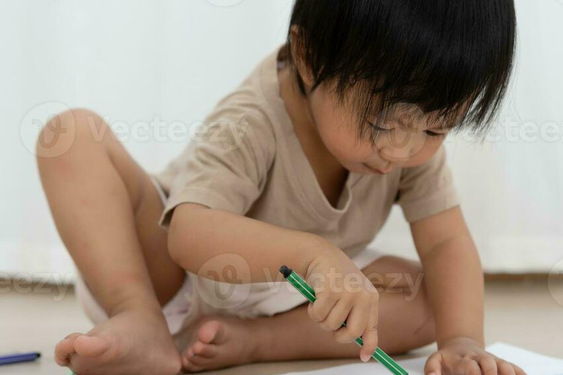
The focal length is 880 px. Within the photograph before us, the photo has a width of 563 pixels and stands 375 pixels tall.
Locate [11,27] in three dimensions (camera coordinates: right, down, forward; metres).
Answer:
(-0.50, -0.30, 1.60)

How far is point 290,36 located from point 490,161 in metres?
0.81

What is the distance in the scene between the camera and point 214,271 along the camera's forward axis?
826 millimetres

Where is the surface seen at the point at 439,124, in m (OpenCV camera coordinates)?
(0.14, -0.06, 0.77)

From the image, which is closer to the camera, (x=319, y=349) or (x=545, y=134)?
(x=319, y=349)

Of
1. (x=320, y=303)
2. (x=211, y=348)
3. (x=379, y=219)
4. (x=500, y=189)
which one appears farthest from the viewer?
(x=500, y=189)

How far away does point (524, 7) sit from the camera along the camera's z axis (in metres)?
1.57

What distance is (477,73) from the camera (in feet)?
2.45

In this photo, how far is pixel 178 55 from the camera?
160 centimetres

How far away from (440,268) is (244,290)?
21 centimetres

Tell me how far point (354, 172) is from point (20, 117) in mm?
885

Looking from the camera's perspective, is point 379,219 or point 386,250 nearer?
point 379,219

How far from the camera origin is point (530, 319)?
1.26 meters

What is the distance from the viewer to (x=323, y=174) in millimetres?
959

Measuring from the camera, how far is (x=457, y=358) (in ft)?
2.68

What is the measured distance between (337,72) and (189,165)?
0.62 ft

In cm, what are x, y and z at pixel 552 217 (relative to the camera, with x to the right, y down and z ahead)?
(48, 5, 157)

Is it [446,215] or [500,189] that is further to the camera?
[500,189]

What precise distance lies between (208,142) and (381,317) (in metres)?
0.26

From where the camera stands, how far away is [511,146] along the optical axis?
1.57 meters

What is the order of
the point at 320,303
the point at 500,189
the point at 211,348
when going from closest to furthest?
the point at 320,303, the point at 211,348, the point at 500,189

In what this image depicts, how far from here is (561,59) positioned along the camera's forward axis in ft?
5.17

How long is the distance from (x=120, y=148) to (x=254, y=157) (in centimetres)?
16
